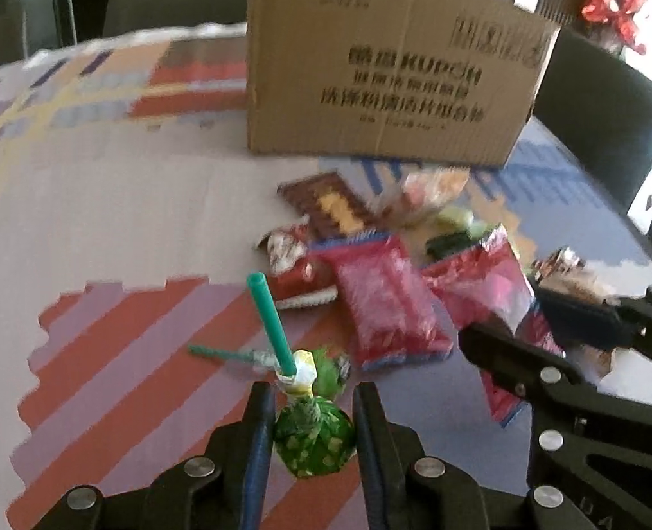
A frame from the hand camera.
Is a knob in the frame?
Nope.
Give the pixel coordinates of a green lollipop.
[315, 435]
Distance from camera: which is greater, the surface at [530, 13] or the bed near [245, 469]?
I can't tell, because I don't see any bed.
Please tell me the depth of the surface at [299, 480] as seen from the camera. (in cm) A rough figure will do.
14 cm.
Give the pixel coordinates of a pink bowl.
This image doesn't seem to have a pink bowl in it.
